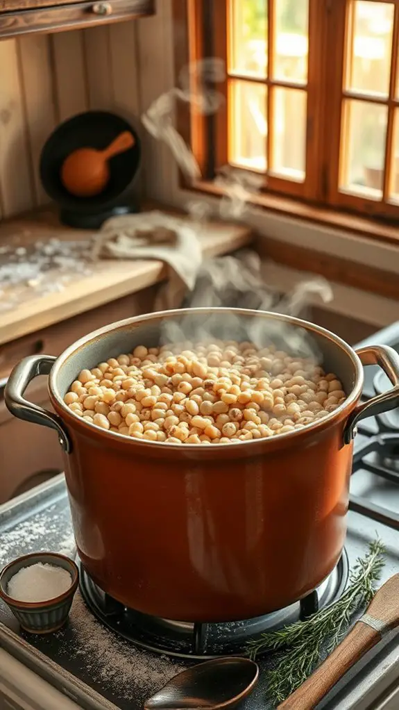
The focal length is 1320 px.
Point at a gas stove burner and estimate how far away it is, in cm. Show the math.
Location: (205, 633)
Opposite edges: (105, 624), (338, 596)
Span in the image = √((338 - 105)² + (624 - 596)²) = 235 px
True span ≈ 22.6 cm
Distance = focal length · true span / span in the image = 1320 · 22.6 / 235 = 126.9 cm
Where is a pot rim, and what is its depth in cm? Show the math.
Location: (193, 311)
Opposite edges: (51, 375), (361, 375)
Span in the image = 361 - 51 = 310 px
True span ≈ 29.8 cm
Distance = focal length · true span / span in the image = 1320 · 29.8 / 310 = 126.9 cm
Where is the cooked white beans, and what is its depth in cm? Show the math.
Location: (204, 394)
Opposite edges: (64, 398), (342, 392)
Span in the image = √((342 - 64)² + (398 - 392)²) = 278 px
True span ≈ 27.2 cm
Distance = focal length · true span / span in the image = 1320 · 27.2 / 278 = 129.2 cm
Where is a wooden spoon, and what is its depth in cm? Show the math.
Location: (92, 167)
Opposite edges: (66, 188), (132, 134)
Span in the image = √((132 - 66)² + (188 - 134)²) = 85 px
True span ≈ 15.1 cm
Distance = focal length · true span / span in the image = 1320 · 15.1 / 85 = 234.5 cm
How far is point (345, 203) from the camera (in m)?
2.226
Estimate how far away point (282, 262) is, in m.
2.337
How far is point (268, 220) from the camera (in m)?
2.317
